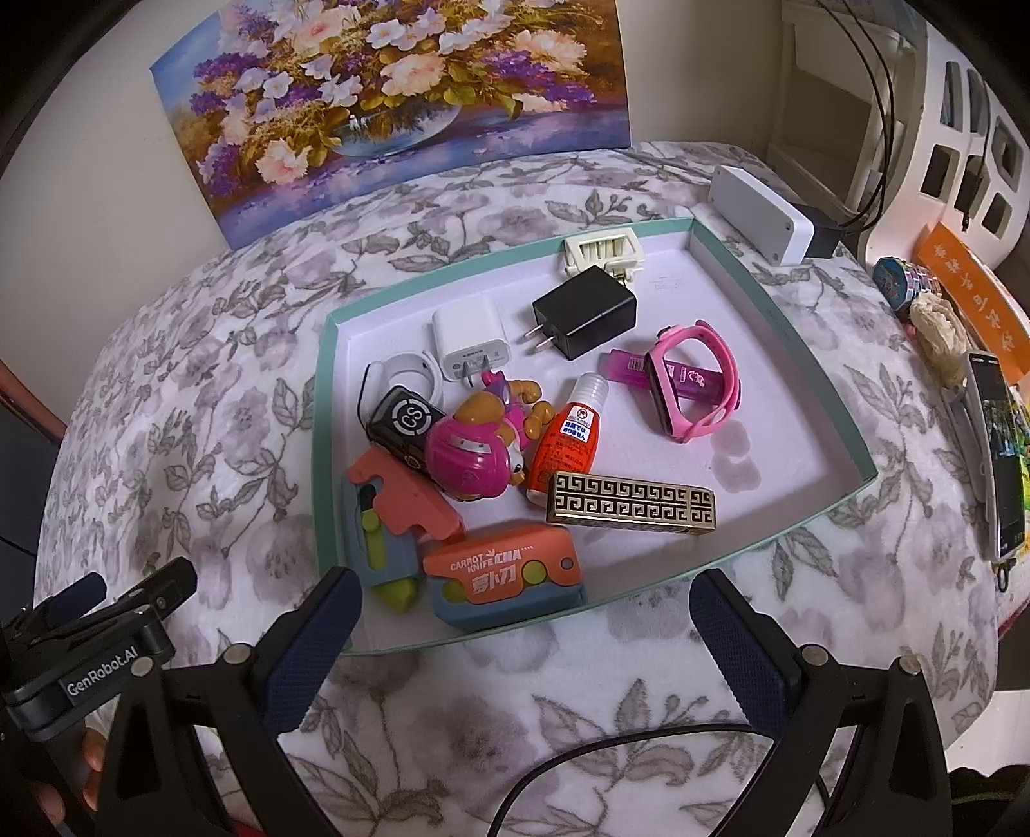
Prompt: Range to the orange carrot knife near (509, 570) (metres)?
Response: 0.165 m.

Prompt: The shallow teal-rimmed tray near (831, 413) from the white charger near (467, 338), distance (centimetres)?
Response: 21.6 cm.

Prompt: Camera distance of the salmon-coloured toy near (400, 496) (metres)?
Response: 0.189 m.

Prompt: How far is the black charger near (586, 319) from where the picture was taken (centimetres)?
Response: 21.1 cm.

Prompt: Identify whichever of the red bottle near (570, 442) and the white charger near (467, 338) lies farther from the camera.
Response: The white charger.

